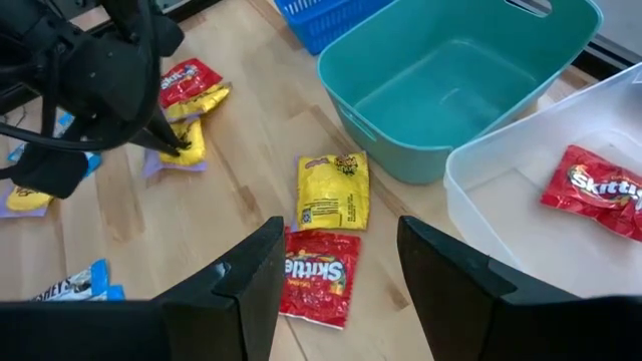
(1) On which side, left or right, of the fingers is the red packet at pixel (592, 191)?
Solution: Right.
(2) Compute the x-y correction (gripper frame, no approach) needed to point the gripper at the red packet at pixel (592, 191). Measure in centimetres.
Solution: 19.6 centimetres right, then 3.9 centimetres down.
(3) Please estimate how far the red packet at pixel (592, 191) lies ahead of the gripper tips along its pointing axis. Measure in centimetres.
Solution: About 13.0 centimetres.
